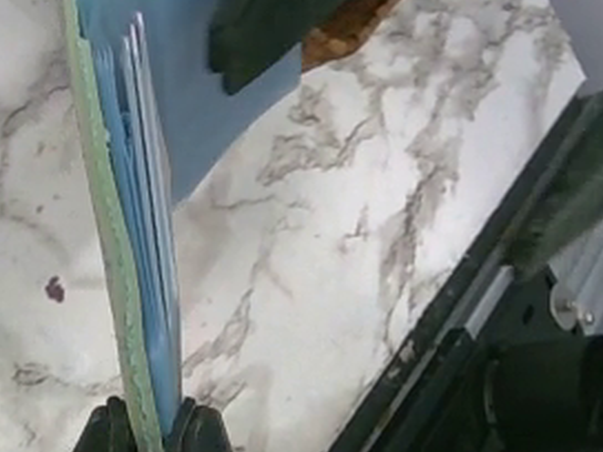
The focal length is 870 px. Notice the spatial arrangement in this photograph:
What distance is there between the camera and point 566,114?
0.630 meters

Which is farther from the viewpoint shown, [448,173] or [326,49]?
[448,173]

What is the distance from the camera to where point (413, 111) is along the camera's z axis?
498 millimetres

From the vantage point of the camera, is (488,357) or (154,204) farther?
(488,357)

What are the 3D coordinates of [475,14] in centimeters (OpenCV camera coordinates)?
(10.5, -12.9, 56.7)

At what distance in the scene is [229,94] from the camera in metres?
0.180

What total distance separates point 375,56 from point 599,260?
236 mm

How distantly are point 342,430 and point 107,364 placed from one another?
132 millimetres

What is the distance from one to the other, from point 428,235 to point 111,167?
38.3 cm

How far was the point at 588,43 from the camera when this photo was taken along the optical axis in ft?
2.181

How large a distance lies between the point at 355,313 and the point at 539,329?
0.156m

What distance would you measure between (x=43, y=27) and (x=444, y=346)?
263 mm

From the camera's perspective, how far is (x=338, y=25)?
0.358m

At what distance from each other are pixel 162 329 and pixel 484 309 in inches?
15.95

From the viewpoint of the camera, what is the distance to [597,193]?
0.473 ft

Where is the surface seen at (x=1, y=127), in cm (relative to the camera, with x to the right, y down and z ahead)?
(-10.9, -3.6, 30.9)

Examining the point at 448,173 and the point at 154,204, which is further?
the point at 448,173

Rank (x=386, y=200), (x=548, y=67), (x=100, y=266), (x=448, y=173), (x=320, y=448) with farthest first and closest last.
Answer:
(x=548, y=67), (x=448, y=173), (x=386, y=200), (x=320, y=448), (x=100, y=266)

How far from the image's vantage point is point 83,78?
0.390 feet

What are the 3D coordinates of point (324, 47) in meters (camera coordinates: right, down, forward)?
(0.008, -0.064, 0.328)

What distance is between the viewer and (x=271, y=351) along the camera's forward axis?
1.253ft

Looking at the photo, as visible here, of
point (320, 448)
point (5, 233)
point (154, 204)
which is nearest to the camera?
point (154, 204)

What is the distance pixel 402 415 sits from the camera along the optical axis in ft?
1.429
